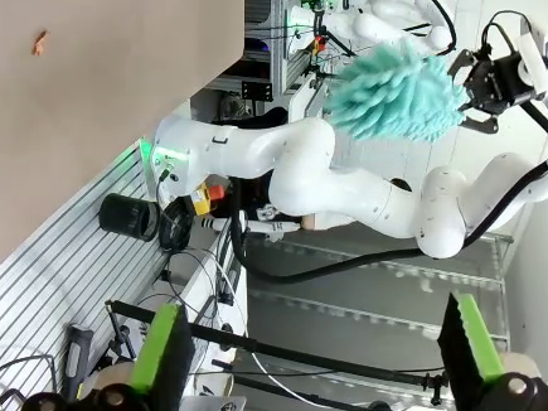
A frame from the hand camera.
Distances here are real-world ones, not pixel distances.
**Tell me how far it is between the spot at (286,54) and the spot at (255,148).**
approx. 45.6in

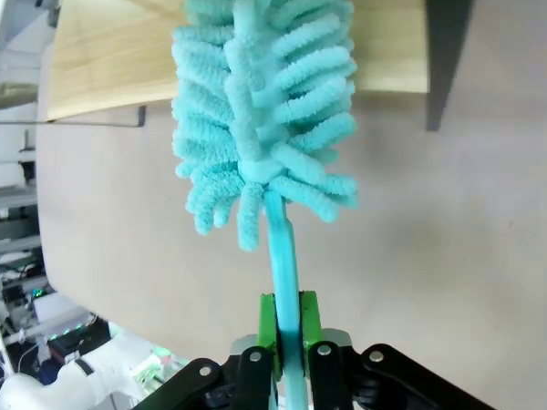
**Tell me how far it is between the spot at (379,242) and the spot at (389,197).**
approx. 1.8in

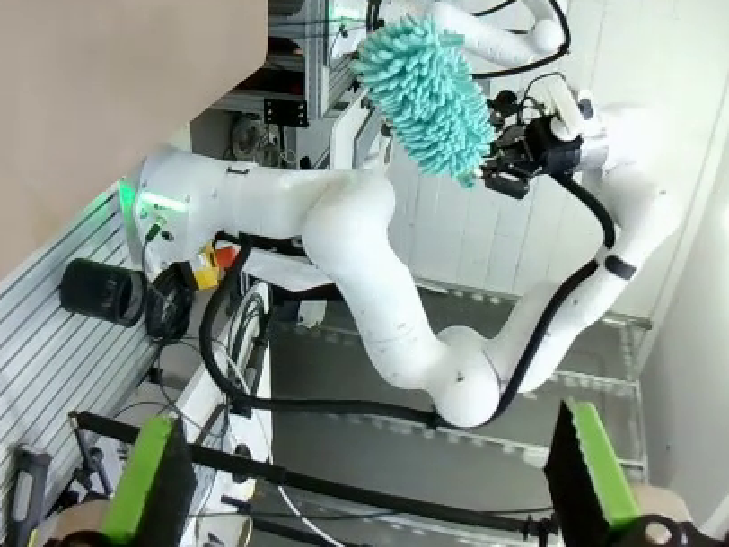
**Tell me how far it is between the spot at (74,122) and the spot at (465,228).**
approx. 135.3in

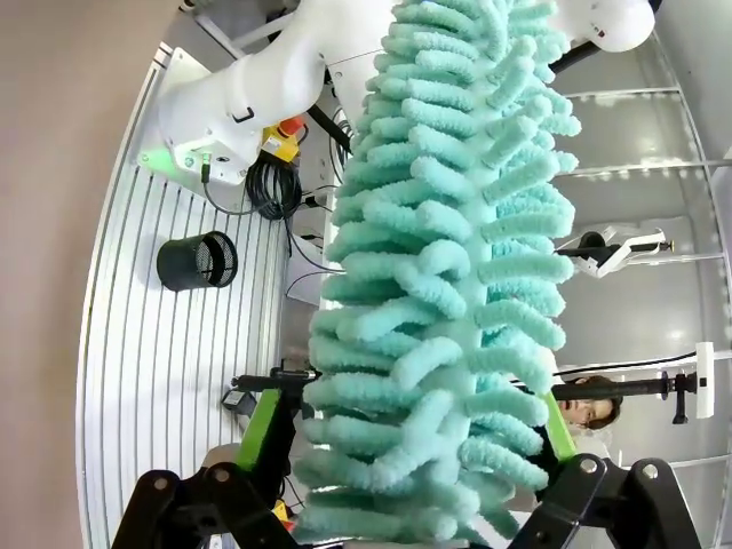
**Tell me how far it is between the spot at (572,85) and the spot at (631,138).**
approx. 21.7in

